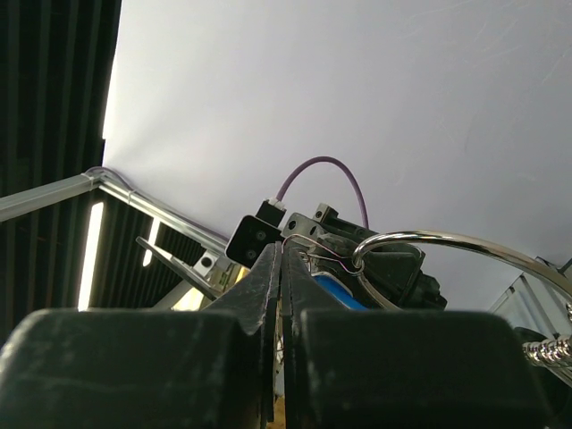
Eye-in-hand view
which nearer the spot at (x=113, y=281) vs the spot at (x=486, y=33) ... the spot at (x=486, y=33)
sensor-to-spot at (x=501, y=70) distance ... 52.5 centimetres
the spot at (x=146, y=79) to the spot at (x=297, y=295) depth separation ... 62.2 centimetres
